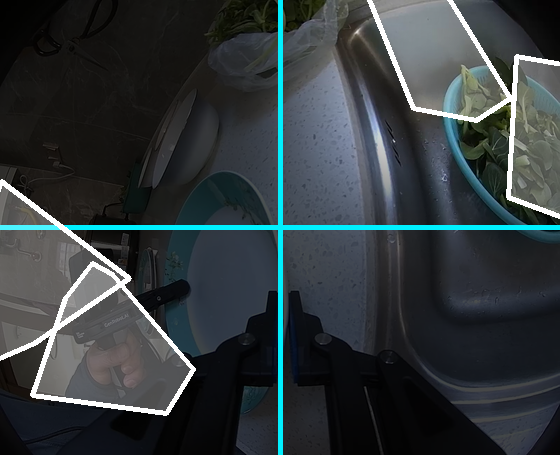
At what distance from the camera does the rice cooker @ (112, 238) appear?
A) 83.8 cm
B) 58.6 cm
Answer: B
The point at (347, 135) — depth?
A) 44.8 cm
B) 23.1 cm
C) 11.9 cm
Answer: C
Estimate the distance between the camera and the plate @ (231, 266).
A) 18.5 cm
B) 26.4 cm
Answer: A
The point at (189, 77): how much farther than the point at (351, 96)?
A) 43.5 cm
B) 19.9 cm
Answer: B
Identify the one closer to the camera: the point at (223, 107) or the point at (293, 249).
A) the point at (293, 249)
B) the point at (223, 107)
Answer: A
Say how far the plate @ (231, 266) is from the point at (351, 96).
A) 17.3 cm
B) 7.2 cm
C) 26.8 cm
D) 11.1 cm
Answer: A
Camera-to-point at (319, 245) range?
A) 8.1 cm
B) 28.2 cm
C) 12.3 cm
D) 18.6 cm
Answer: C
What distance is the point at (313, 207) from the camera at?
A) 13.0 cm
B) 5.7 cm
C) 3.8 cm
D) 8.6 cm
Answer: A
